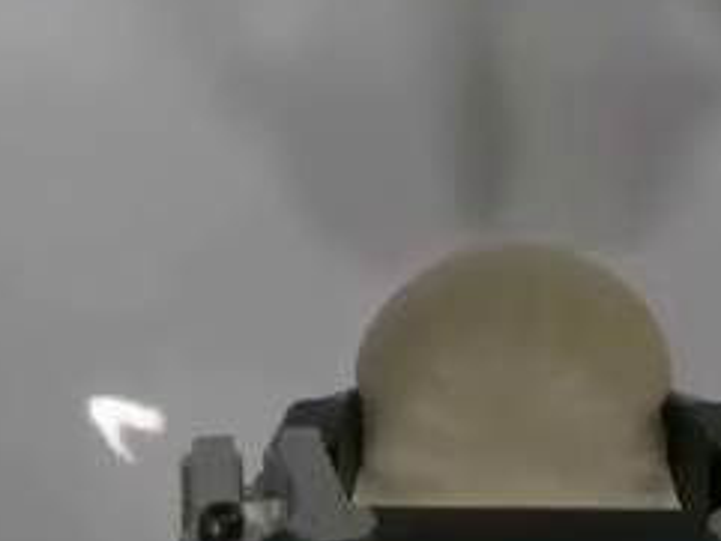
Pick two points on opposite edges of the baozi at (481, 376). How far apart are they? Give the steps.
True span ≈ 7.2 cm
Edges: (357, 376), (671, 376)
Apparent span = 671 − 357 = 314 px
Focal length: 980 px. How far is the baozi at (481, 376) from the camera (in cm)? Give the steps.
Distance from the camera = focal length × true span ÷ apparent span = 980 × 7.2 ÷ 314 = 22.5 cm
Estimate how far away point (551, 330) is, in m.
0.221
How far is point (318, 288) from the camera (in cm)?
31.4
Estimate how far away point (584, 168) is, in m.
0.326
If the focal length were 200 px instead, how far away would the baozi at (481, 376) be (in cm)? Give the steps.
Distance from the camera = focal length × true span ÷ apparent span = 200 × 7.2 ÷ 314 = 4.6 cm
